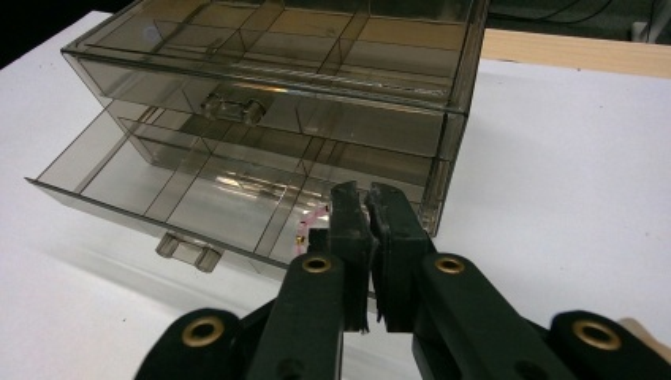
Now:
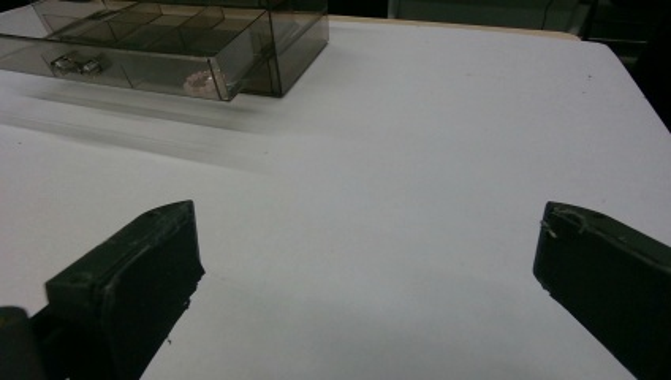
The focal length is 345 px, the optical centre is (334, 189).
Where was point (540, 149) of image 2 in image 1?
out of view
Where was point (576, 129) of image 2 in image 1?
out of view
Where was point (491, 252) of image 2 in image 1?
out of view
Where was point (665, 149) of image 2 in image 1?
out of view
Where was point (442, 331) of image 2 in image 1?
out of view
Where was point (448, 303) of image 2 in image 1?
out of view
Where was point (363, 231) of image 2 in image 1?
out of view
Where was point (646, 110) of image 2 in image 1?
out of view
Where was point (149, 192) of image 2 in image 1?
out of view
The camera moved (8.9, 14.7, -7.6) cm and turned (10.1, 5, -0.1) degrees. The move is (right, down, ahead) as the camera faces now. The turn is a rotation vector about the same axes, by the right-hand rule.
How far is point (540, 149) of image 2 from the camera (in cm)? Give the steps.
Match in image 1: out of view, so can't triangulate
Depth ≈ 23.0 cm
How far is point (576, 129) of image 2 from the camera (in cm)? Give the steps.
Match in image 1: out of view, so can't triangulate
Depth ≈ 24.6 cm
